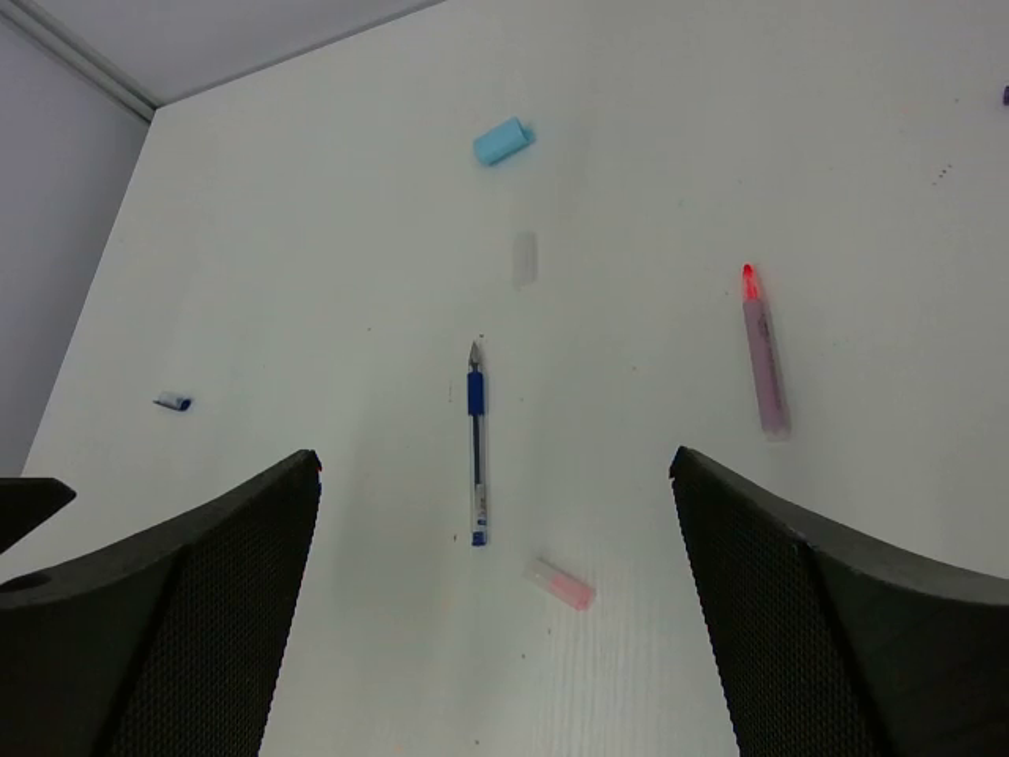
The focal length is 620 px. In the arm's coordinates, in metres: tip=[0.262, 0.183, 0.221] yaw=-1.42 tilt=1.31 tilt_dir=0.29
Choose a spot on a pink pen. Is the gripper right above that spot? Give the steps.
Pink pen: at (754, 311)
Where the gripper would land: (681, 561)
Gap right in the image: about 0.058 m
Gap up in the image: about 0.130 m
Image right, in the arm's axes = (cos(yaw), sin(yaw)) = (cos(-1.42), sin(-1.42)) = (0.150, -0.989)
Image up, in the arm's axes = (-sin(yaw), cos(yaw)) = (0.989, 0.150)
Move = gap right * image right + gap up * image up = 0.058 * (0.150, -0.989) + 0.130 * (0.989, 0.150) = (0.137, -0.038) m
Goal = tip + move = (0.262, 0.183) + (0.137, -0.038) = (0.399, 0.145) m
Length of the move = sqrt(0.137^2 + (-0.038)^2) = 0.142 m
Lined up (within 0.02 m)? 0.142 >= 0.02, so no
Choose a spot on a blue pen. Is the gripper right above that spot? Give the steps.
Blue pen: at (475, 382)
Where the gripper would land: (681, 561)
Gap right in the image: about -0.119 m
Gap up in the image: about 0.123 m
Image right, in the arm's axes = (cos(yaw), sin(yaw)) = (cos(-1.42), sin(-1.42)) = (0.150, -0.989)
Image up, in the arm's axes = (-sin(yaw), cos(yaw)) = (0.989, 0.150)
Move = gap right * image right + gap up * image up = -0.119 * (0.150, -0.989) + 0.123 * (0.989, 0.150) = (0.104, 0.136) m
Goal = tip + move = (0.262, 0.183) + (0.104, 0.136) = (0.366, 0.319) m
Length of the move = sqrt(0.104^2 + 0.136^2) = 0.171 m
Lined up (within 0.02 m)? 0.171 >= 0.02, so no
